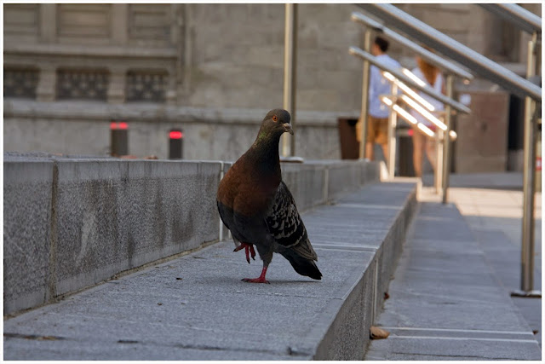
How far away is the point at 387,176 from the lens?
1695cm

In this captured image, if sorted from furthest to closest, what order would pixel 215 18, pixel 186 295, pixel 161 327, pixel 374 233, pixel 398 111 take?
pixel 215 18 → pixel 398 111 → pixel 374 233 → pixel 186 295 → pixel 161 327

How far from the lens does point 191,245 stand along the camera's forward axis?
16.2 ft

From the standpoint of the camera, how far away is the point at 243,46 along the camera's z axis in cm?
2131

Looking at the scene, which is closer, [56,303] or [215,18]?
[56,303]

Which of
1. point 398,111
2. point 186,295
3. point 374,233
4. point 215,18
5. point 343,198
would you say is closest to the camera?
point 186,295

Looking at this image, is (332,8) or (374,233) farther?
(332,8)

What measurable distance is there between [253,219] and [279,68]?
17.8 metres

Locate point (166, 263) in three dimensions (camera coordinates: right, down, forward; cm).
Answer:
(-46, 35, 443)

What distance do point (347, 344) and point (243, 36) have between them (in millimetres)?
18124

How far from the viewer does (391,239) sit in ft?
22.0

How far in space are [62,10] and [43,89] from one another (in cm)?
169

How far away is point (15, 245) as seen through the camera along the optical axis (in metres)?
3.00

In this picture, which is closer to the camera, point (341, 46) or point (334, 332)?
point (334, 332)

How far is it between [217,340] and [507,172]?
24391 mm

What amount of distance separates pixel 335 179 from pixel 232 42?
37.8 ft

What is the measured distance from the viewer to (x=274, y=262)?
4805 mm

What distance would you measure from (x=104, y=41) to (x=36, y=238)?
18.7 m

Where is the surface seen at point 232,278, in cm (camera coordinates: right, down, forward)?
(-16, 38, 406)

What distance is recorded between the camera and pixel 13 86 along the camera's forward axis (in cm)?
2183

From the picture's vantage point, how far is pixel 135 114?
68.2ft

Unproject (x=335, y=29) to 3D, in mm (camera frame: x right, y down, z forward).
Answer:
(1289, -3140, 21109)

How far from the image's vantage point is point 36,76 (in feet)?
71.4
